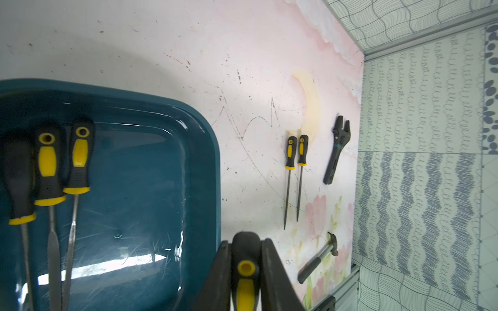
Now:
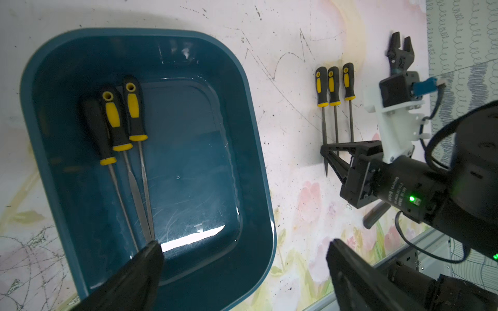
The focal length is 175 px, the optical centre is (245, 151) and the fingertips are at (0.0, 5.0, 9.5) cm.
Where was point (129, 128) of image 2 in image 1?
[65, 176]
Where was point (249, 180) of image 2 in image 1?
[200, 243]
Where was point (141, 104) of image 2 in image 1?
[91, 152]
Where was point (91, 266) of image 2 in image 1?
out of view
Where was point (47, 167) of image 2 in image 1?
out of view
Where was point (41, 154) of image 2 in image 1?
out of view
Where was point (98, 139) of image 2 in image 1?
[16, 190]
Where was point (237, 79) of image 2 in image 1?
[208, 144]
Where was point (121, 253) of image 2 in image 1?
out of view
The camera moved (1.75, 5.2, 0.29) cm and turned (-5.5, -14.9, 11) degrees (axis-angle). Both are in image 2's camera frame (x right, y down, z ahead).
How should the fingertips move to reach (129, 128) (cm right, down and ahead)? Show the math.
Match in image 1: (65, 176)
Lens distortion: small
With the camera's turn undone = (65, 176) rotated by (5.5, 14.9, -11) degrees = (146, 179)
Shift in y = 179 − 128 = 51 px
Pixels from centre = 179 − 151 = 28 px
Depth = (focal length × move down − pixels from centre × move ahead) / shift = (175 × 5.2 − 28 × 0.29) / 51 = (910 − 8.12) / 51 = 901.88 / 51 = 17.7 cm
Right of the camera = (x − centre x) × depth / focal length = (129 − 245) × 17.7 / 175 = -11.7 cm
Down from the camera = (y − centre y) × depth / focal length = (128 − 151) × 17.7 / 175 = -2.3 cm
Offset = (right, down, depth) − fingertips = (-11.7, -2.3, 17.7) − (0.0, 5.0, 9.5) = (-11.7, -7.3, 8.2) cm
Between the fingers? no
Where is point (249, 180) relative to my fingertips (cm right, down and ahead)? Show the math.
Match in image 1: (200, 243)
Lens distortion: small, but non-square pixels can throw off triangulation
Depth by eye ≈ 21.0 cm
Right of the camera ≈ 0.5 cm
Down from the camera ≈ 3.3 cm
Offset = (right, down, depth) − fingertips = (0.5, 3.3, 21.0) − (0.0, 5.0, 9.5) = (0.5, -1.7, 11.5) cm
Between the fingers? no
